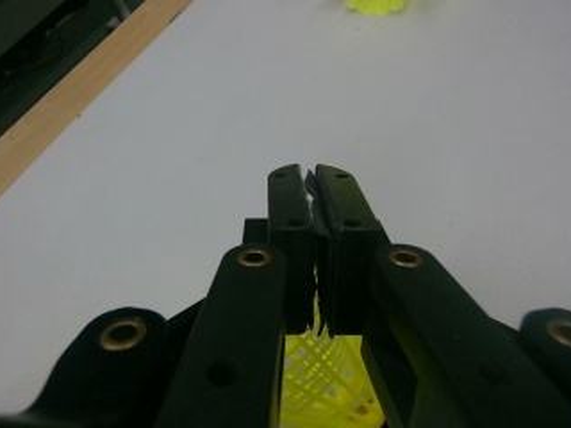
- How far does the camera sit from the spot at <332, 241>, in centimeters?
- 8.7 cm
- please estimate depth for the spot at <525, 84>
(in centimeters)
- 21.5 cm
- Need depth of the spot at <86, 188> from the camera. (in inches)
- 10.1 in
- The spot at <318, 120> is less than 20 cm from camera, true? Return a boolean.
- false
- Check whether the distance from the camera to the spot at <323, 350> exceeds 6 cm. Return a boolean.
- true
